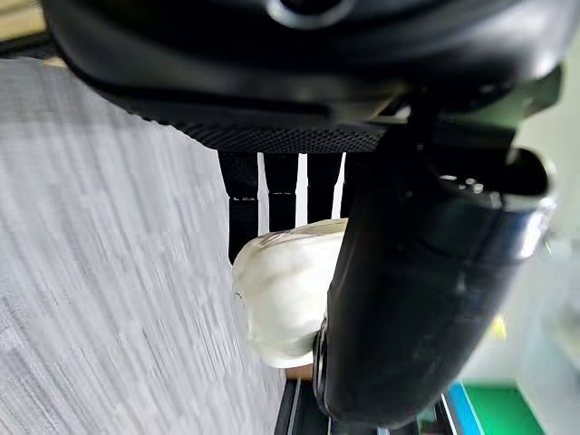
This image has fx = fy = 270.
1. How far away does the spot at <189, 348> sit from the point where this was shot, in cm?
134.6 cm.
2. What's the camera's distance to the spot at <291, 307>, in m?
0.111 m.
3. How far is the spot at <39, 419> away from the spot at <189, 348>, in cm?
67.8 cm.
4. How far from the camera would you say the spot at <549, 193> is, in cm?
5.3 cm.
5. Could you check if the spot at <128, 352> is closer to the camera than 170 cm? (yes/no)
Yes.
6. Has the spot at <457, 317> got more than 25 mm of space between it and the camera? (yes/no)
Yes.
